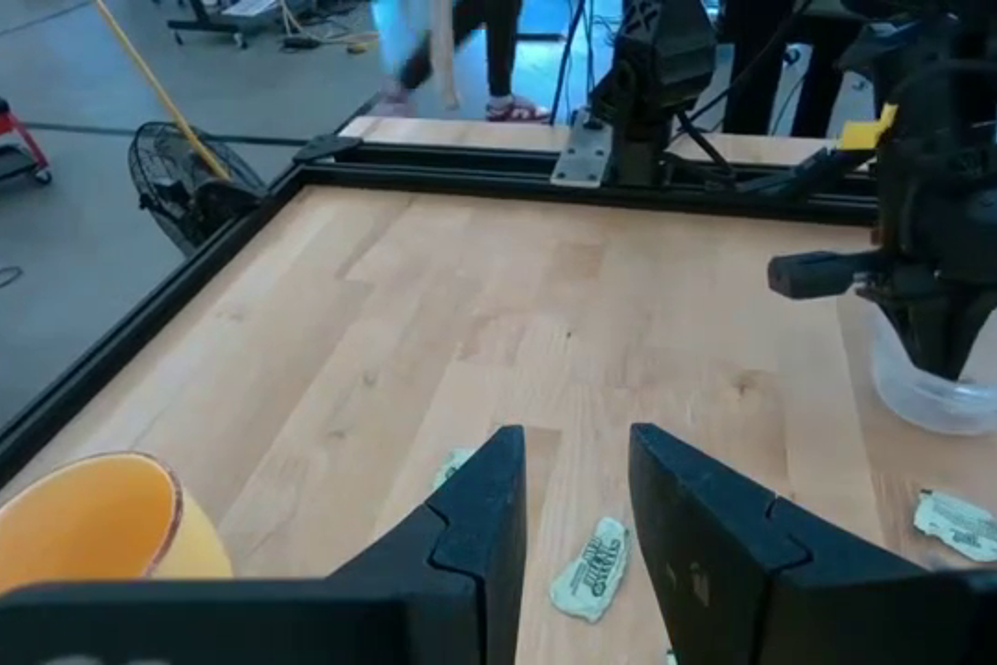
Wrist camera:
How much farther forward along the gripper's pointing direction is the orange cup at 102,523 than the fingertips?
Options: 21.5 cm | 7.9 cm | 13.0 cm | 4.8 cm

13.0 cm

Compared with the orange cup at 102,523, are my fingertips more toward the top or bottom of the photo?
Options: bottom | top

top

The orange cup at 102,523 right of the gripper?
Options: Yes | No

No

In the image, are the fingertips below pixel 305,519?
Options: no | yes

no

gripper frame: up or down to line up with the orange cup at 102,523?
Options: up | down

down

